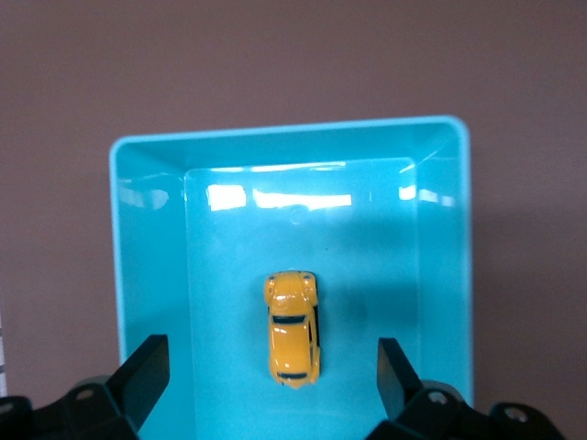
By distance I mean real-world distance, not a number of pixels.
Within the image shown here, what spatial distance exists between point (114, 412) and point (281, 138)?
0.637ft

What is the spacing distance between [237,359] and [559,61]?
15.86 inches

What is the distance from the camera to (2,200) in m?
0.373

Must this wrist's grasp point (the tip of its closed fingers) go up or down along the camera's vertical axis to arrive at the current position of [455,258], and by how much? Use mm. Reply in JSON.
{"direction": "up", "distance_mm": 38}

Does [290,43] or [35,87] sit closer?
[290,43]

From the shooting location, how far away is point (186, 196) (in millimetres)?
351

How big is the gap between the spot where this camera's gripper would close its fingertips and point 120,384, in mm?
69

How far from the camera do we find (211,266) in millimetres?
351

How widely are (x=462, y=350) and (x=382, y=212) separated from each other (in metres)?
0.137

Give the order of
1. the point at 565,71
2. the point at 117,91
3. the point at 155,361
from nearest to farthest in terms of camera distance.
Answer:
the point at 155,361 < the point at 565,71 < the point at 117,91

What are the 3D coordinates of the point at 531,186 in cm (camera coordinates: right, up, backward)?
(21.0, 3.3, -31.5)

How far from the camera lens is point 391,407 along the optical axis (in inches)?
5.07

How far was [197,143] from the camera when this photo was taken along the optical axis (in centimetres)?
25.6

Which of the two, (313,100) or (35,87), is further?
(35,87)

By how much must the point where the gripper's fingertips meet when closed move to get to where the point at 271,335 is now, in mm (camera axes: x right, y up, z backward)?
(-12, -35, -147)

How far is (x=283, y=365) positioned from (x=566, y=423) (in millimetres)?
259

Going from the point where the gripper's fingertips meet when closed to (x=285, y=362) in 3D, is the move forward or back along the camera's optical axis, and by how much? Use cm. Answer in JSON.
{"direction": "forward", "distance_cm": 14.4}

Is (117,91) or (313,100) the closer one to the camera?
(313,100)

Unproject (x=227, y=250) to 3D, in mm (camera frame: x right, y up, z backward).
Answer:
(-67, -26, -349)

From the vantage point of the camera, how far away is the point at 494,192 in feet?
1.044

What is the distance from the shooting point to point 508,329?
1.052ft

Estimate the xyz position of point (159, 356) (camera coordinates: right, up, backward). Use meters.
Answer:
(-0.055, -0.053, -0.142)

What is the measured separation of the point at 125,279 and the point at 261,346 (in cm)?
14.9

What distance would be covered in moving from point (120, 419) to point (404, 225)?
0.927ft

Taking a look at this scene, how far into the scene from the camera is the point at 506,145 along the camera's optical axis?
31.6cm

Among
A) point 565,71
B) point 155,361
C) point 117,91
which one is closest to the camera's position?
point 155,361

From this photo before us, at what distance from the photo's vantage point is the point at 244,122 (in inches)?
13.46
